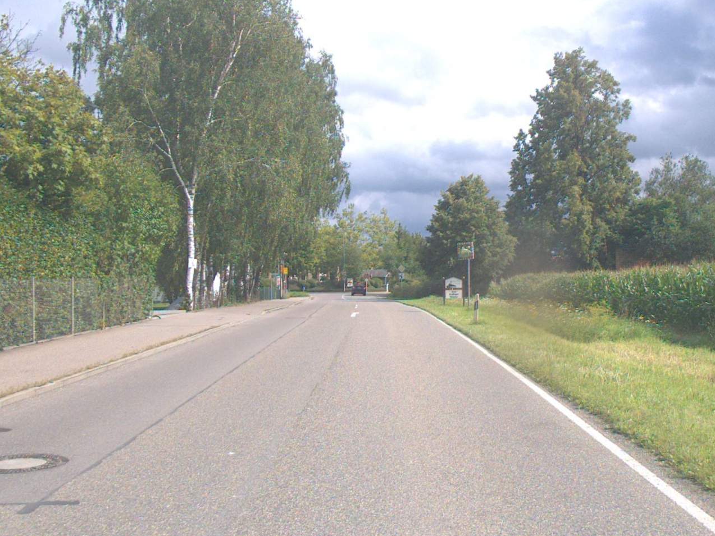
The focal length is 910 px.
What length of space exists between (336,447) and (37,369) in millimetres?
7365

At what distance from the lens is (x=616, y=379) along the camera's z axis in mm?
12527

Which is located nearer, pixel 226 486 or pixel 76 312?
pixel 226 486

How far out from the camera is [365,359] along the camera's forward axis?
54.7 ft

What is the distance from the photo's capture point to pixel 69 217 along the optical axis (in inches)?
830

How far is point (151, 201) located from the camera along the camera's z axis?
26.3 meters

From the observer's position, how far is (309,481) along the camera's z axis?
6.82 metres

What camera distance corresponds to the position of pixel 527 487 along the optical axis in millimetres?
6520

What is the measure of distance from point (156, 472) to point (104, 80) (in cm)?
3022

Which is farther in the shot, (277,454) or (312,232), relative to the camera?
(312,232)

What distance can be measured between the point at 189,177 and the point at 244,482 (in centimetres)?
3343

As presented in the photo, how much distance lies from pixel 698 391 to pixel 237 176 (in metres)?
29.5

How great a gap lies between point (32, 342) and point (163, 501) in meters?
13.9

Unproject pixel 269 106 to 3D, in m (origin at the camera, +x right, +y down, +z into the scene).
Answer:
(-3.70, -6.51, 38.90)

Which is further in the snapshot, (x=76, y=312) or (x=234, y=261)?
(x=234, y=261)

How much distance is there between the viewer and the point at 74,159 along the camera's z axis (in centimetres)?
1990

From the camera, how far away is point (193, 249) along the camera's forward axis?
38011 mm

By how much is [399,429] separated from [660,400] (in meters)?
3.38

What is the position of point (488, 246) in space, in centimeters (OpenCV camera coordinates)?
(1103, -171, 7582)

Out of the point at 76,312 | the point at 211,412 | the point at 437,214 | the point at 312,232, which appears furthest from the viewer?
the point at 437,214

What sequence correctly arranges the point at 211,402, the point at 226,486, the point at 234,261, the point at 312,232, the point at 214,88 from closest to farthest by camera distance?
the point at 226,486 → the point at 211,402 → the point at 214,88 → the point at 234,261 → the point at 312,232

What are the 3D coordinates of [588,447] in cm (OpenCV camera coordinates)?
(206, 153, 795)

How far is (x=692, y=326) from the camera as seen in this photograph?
26.6m
